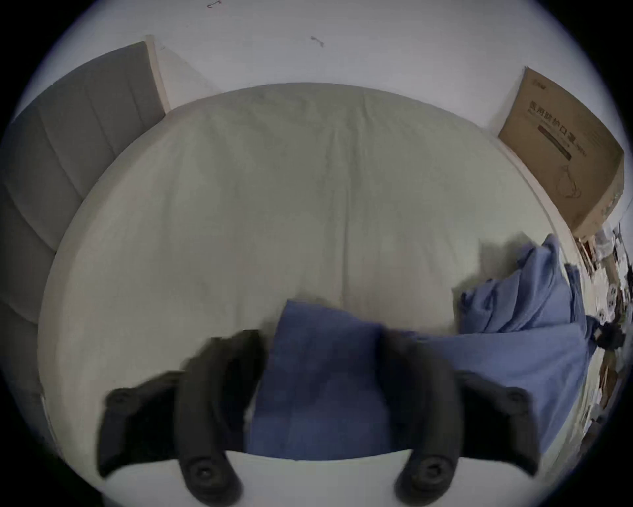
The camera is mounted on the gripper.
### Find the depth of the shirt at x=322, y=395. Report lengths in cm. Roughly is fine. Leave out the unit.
9

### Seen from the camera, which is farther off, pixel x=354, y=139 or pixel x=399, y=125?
pixel x=399, y=125

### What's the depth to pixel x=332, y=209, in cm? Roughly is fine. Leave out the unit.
14

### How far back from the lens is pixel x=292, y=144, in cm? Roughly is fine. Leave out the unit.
20

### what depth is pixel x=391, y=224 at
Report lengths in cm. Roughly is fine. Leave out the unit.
14

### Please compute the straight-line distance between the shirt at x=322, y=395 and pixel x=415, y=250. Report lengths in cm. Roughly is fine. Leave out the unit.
12

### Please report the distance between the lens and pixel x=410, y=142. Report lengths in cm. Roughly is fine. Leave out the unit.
23

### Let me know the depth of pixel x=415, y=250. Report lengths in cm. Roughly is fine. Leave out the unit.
13

